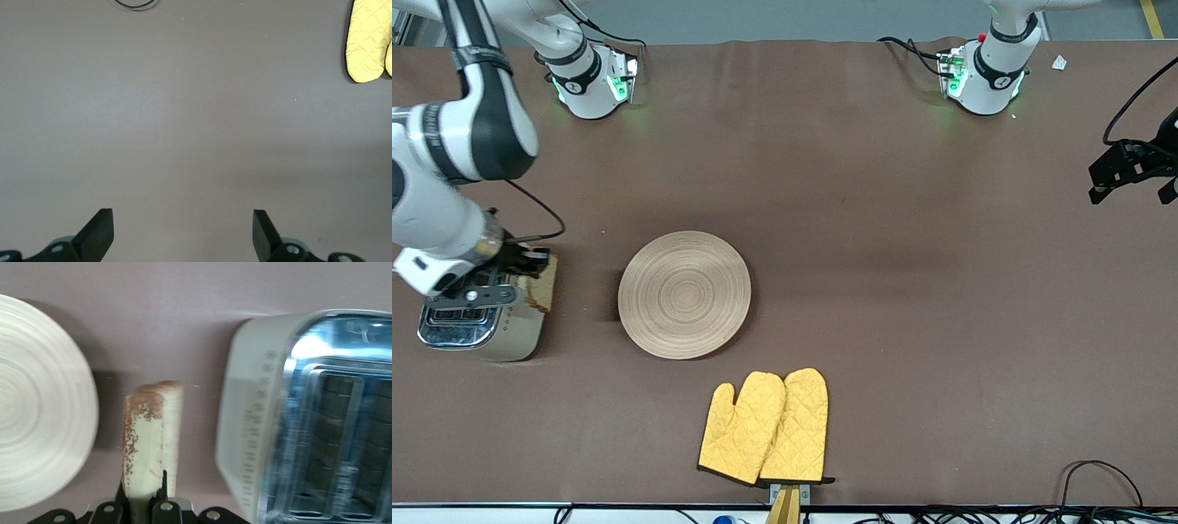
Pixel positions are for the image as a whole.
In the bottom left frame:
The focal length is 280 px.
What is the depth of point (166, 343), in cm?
40.4
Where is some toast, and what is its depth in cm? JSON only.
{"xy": [150, 440], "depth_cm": 12.4}
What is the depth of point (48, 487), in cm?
40.4
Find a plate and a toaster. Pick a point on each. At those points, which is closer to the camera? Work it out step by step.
Plate: at (2, 398), depth: about 39.6 cm
Toaster: at (312, 425), depth: about 25.0 cm
Depths: 25.0 < 39.6
Closer: toaster
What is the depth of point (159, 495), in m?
0.130
